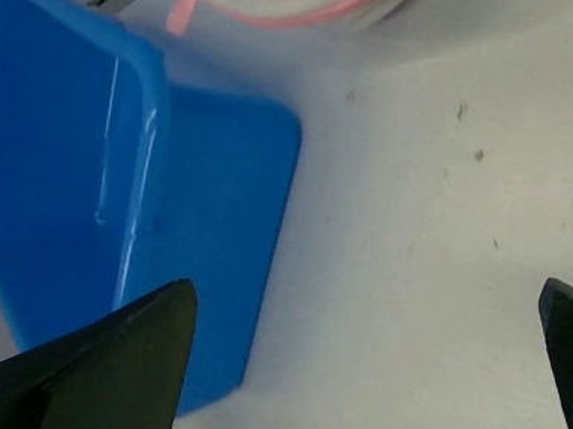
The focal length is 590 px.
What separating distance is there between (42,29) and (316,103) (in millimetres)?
354

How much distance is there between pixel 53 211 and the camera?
703 millimetres

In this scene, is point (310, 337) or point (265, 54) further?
point (265, 54)

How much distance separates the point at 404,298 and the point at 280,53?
0.688 ft

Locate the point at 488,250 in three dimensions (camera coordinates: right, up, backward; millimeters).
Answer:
(106, -19, -299)

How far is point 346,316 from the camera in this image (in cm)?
39.1

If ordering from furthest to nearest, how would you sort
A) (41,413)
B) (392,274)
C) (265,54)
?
(265,54)
(392,274)
(41,413)

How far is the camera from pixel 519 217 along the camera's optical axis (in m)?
0.284

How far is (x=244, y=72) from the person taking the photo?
482 mm

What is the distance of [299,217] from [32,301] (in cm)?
31.4

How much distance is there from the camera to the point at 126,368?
0.371 feet

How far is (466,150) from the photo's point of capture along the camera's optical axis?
12.18 inches

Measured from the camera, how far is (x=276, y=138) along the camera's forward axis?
1.317 ft

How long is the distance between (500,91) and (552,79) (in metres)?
0.030

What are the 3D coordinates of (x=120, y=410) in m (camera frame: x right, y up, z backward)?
(-0.029, -0.035, -0.111)

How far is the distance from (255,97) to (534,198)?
0.200 meters

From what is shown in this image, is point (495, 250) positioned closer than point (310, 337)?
Yes

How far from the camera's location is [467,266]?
1.017 feet

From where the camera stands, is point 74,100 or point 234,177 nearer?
point 234,177

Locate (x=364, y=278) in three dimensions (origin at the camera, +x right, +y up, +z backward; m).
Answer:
(0.050, -0.041, -0.377)

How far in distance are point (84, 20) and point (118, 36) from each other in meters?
0.062

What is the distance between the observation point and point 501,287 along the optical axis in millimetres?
293

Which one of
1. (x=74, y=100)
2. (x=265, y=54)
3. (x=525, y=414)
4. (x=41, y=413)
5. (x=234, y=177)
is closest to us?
(x=41, y=413)
